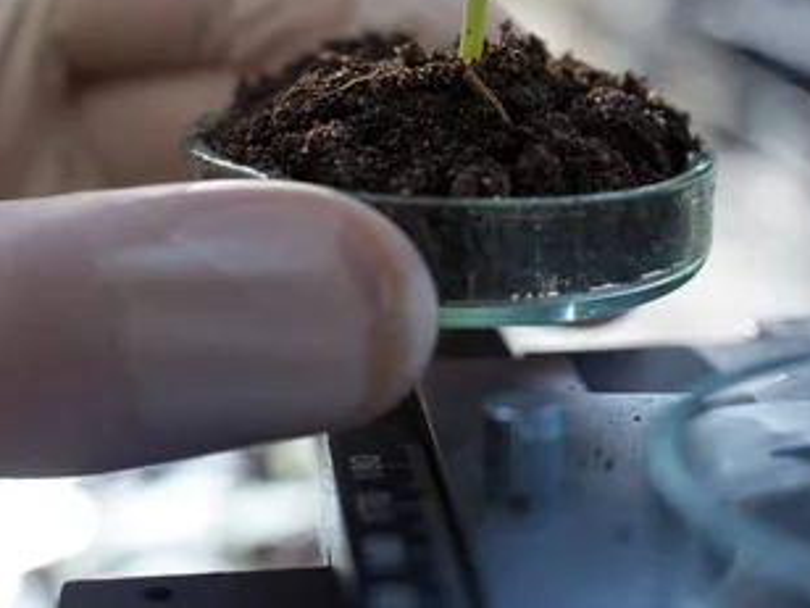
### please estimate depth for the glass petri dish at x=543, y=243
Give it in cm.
20.8 cm

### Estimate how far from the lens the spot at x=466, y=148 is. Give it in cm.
21.8 cm

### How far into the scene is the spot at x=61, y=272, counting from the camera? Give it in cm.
21.4 cm

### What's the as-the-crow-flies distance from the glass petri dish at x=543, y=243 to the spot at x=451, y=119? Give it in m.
0.021 m

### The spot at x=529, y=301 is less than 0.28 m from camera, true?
yep

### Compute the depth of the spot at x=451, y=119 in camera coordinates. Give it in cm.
22.3 cm

